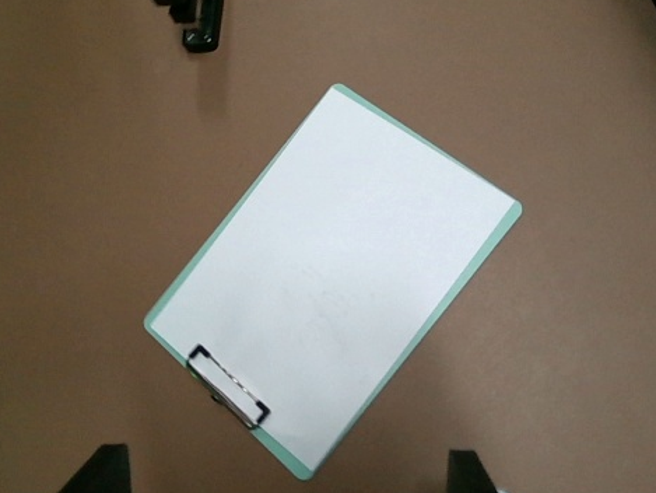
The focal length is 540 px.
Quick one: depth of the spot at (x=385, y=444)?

It's roughly 458 millimeters from the lens.

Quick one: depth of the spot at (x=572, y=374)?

It's roughly 437 millimeters from the lens.

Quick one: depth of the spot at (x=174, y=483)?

It's roughly 493 millimeters from the lens.

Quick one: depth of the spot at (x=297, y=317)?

It's roughly 499 millimeters from the lens.

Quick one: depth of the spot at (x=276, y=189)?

It's roughly 533 millimeters from the lens.

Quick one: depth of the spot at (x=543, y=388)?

It's roughly 440 millimeters from the lens.

